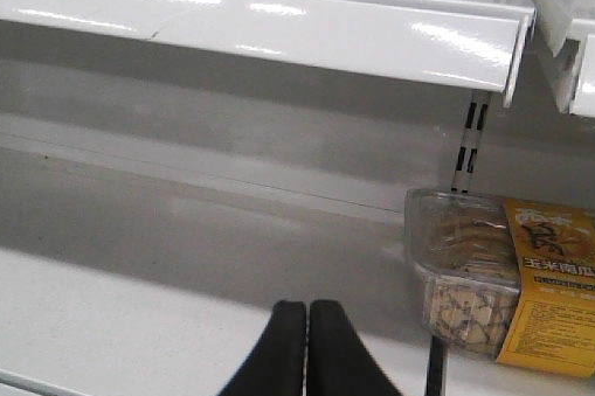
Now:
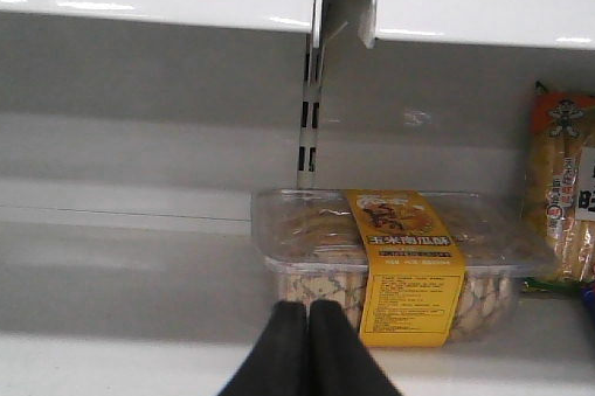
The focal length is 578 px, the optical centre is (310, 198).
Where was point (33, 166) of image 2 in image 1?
[212, 138]
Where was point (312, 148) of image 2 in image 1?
[474, 150]
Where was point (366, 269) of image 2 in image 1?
[518, 292]
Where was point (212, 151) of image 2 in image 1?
[372, 141]
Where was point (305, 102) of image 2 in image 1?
[473, 103]
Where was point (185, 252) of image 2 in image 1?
[335, 235]
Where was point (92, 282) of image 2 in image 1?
[253, 252]
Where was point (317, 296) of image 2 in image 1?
[462, 307]
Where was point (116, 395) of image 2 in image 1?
hidden
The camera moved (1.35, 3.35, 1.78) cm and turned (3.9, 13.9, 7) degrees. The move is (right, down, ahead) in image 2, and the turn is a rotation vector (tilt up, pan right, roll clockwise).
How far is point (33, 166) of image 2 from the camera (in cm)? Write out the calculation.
Same point in image 1: (212, 138)
Lens distortion: small
With the camera's turn undone = (212, 138) rotated by (-3.9, -13.9, -7) degrees = (55, 197)
Parallax in y = 197 - 166 = 31 px
Pixels from centre = 197 - 198 = -1 px
Depth = (focal length × move down - pixels from centre × move ahead) / parallax = (578 × 3.35 - (-1) × 1.78) / 31 = (1936.3 - (-1.78)) / 31 = 1938.08 / 31 = 62.5 cm
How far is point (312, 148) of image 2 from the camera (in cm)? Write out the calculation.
Same point in image 1: (474, 150)
Lens distortion: small
With the camera's turn undone = (474, 150) rotated by (-3.9, -13.9, -7) degrees = (325, 180)
Parallax in y = 180 - 148 = 32 px
Pixels from centre = 180 - 198 = -18 px
Depth = (focal length × move down - pixels from centre × move ahead) / parallax = (578 × 3.35 - (-18) × 1.78) / 32 = (1936.3 - (-32.04)) / 32 = 1968.34 / 32 = 61.5 cm
